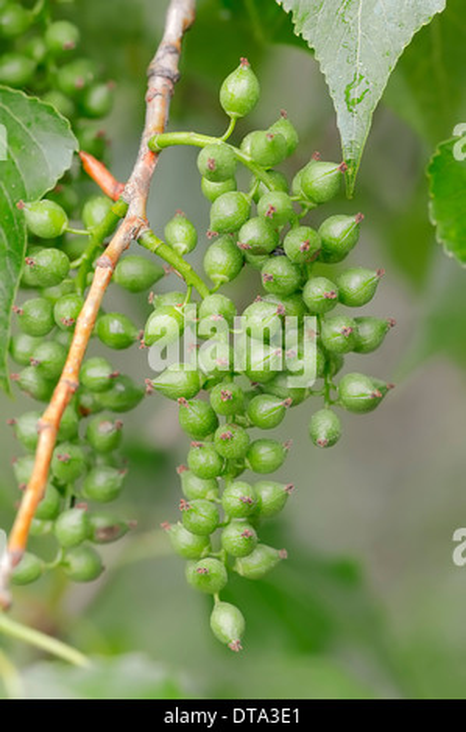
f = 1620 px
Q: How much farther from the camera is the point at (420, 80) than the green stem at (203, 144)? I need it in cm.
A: 5
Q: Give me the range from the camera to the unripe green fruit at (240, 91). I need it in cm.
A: 24
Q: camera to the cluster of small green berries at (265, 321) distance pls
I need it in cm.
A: 23
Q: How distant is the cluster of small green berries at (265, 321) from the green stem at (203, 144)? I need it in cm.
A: 3
